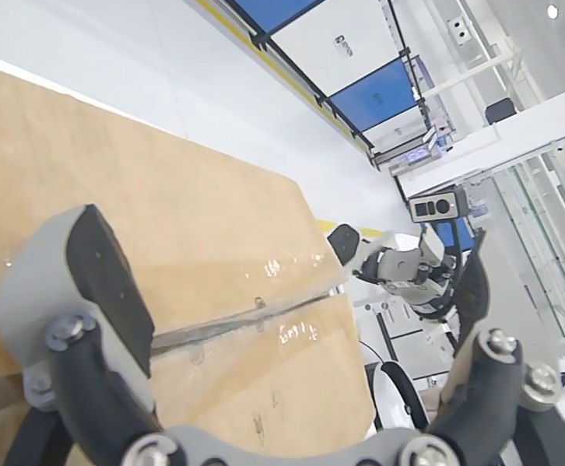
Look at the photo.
Prompt: How far into the scene is the surface at <498, 35>, counting from the camera? Tell me briefly.
Response: Around 18 ft.

Prompt: Depth estimate for the surface at <279, 30>, please. Tell me briefly.
Response: Roughly 10 ft.

Prompt: Less than 3.2 ft between the lens and the surface at <228, 97>? (Y/N)
Response: N.

Prompt: What's the depth to the surface at <414, 148>? Tell me briefly.
Response: The depth is 19 ft.

Prompt: Between the surface at <228, 97> and the surface at <268, 439>, how far is it? Tell me briefly.
Response: Roughly 7 ft in a straight line.

